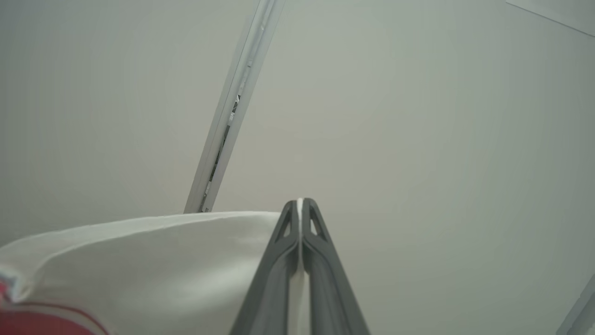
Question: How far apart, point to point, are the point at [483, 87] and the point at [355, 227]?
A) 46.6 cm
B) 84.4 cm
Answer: A) 46.6 cm

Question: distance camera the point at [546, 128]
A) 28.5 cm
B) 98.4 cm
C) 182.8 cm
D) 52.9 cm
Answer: D) 52.9 cm

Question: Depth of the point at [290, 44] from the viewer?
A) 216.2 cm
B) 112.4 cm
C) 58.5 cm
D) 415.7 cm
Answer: C) 58.5 cm

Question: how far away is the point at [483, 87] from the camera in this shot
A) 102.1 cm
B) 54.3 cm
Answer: B) 54.3 cm

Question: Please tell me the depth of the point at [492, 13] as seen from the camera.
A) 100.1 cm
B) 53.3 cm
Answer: B) 53.3 cm

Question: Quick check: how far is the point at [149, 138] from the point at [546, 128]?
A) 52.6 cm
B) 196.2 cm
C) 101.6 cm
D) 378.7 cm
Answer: C) 101.6 cm

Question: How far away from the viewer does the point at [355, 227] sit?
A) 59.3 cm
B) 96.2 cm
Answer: A) 59.3 cm

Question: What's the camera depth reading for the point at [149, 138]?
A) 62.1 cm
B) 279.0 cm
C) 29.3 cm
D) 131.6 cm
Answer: A) 62.1 cm

